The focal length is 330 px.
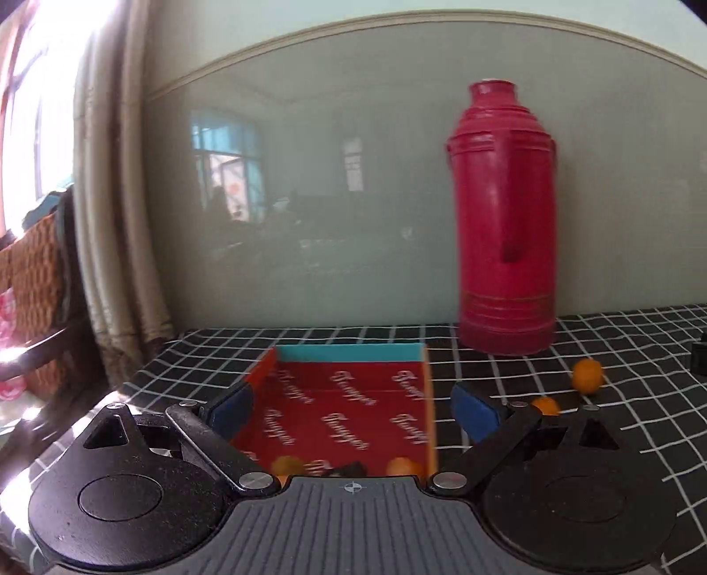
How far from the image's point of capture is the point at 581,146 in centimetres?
40.9

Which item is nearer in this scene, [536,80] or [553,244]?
[553,244]

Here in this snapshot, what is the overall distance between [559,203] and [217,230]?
0.62m

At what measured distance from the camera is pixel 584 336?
0.40m

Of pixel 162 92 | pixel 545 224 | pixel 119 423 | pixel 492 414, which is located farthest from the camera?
pixel 162 92

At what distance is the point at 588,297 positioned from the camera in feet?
1.57

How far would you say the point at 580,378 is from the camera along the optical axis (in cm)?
27.9

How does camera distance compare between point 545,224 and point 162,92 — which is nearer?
point 545,224

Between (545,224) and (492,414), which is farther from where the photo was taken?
(545,224)

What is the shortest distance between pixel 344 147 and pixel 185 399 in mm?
448

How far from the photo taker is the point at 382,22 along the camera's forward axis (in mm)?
414

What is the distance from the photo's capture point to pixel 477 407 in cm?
11.1

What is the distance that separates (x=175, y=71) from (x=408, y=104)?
20.33 inches

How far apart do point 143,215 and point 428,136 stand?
54.5 centimetres

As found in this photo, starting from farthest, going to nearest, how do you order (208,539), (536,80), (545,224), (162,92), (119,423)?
(162,92) → (536,80) → (545,224) → (119,423) → (208,539)

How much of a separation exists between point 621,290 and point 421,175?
0.42 meters

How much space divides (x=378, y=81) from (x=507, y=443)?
558 mm

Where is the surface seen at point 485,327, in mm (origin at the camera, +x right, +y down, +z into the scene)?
(173, 28, 406)

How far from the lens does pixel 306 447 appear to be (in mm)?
277

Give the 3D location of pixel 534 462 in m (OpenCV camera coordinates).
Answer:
(0.041, 0.036, 0.061)

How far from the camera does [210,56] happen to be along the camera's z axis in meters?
0.49

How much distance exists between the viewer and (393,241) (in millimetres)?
529

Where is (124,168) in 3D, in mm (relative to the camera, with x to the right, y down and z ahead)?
(-440, -264, 484)
